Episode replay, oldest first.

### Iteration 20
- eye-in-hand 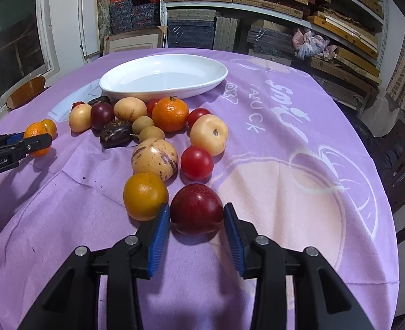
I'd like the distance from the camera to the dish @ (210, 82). About 243 mm
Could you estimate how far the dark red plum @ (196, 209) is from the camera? About 110 mm

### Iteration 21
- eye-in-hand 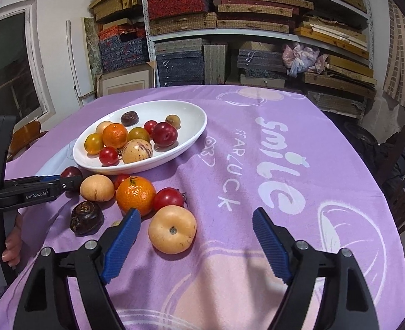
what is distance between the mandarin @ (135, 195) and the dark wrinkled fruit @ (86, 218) About 68 mm
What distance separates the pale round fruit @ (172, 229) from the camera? About 139 mm
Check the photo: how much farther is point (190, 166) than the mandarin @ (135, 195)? About 71 mm
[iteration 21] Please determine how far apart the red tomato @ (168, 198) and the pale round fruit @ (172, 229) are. About 37 mm
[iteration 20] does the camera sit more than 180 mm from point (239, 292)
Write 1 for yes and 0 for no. 0
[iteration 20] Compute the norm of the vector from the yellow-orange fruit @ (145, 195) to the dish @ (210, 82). About 201 mm
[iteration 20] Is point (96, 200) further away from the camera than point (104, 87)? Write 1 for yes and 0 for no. 0
